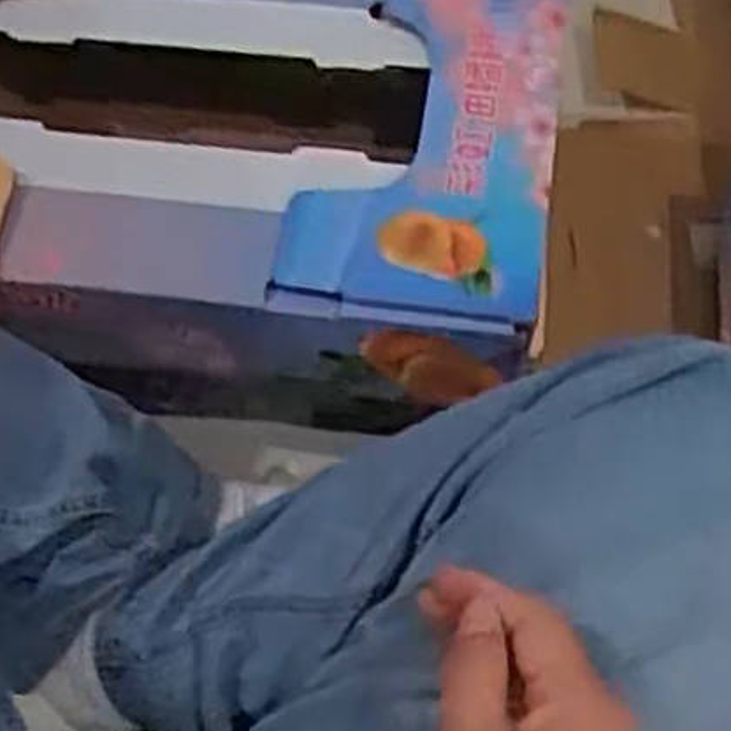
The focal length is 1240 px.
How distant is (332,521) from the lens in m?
0.555

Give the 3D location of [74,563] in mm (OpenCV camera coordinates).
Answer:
(-141, 96, 595)

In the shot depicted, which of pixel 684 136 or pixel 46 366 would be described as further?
pixel 684 136

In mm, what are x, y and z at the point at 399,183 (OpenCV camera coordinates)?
(17, -90, 625)

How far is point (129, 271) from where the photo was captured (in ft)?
2.032

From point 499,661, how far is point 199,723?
23.2 centimetres

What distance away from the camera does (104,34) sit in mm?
680

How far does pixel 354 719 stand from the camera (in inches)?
19.07

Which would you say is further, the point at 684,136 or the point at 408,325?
the point at 684,136

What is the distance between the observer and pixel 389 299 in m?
0.604

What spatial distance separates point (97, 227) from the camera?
2.075ft

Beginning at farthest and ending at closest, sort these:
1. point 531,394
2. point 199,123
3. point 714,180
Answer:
point 714,180 → point 199,123 → point 531,394

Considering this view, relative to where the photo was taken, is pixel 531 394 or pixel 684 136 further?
pixel 684 136

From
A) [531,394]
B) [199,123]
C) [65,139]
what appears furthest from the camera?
[199,123]

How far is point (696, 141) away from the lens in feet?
2.802

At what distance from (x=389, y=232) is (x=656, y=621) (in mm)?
253

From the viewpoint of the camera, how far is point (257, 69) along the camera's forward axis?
69.5cm

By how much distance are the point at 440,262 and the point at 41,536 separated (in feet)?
0.763

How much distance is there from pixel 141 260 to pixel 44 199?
0.064 m

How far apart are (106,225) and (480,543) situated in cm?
28.0

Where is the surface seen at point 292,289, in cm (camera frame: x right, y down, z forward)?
(-3.6, -3.7, 60.8)

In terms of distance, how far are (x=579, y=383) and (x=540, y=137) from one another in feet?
0.628

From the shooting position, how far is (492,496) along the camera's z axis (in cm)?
47.3
